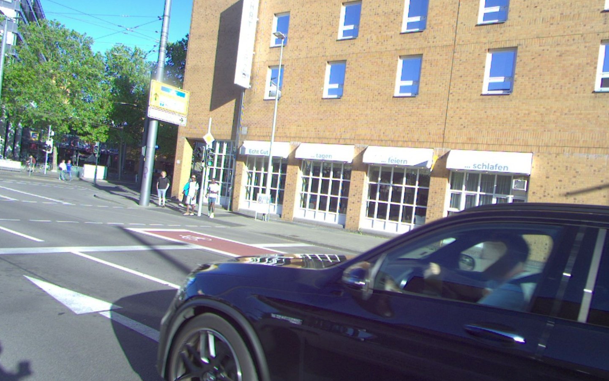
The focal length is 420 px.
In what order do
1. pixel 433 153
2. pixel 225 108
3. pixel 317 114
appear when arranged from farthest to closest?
pixel 225 108
pixel 317 114
pixel 433 153

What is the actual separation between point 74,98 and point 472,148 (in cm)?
6380

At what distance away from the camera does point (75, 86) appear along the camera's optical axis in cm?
5935

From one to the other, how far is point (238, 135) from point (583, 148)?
55.2 ft

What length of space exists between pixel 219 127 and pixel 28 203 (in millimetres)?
10789

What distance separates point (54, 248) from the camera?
26.6ft

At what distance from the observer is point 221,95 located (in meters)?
25.3

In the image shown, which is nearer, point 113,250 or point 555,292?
point 555,292

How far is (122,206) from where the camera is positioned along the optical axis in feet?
69.1

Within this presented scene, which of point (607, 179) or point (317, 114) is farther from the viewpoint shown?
point (317, 114)

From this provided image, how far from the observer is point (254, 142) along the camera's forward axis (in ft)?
76.1

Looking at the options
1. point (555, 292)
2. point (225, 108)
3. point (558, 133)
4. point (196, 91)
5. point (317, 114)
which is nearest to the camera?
point (555, 292)

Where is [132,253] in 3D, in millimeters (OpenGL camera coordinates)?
(-3428, -1212, -8678)

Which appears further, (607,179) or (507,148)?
(507,148)

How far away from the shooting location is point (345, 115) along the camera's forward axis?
19924 millimetres

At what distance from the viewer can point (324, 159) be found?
20.0m

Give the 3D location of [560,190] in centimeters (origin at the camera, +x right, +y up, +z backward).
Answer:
(922, -1, -1423)

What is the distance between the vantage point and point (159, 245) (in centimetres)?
1017

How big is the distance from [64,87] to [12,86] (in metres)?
6.14

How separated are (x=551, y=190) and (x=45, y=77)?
6790cm

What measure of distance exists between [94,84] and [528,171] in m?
62.2

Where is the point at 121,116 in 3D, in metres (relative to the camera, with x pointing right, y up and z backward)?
(-20.84, 8.13, -50.30)

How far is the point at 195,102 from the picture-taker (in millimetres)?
26666
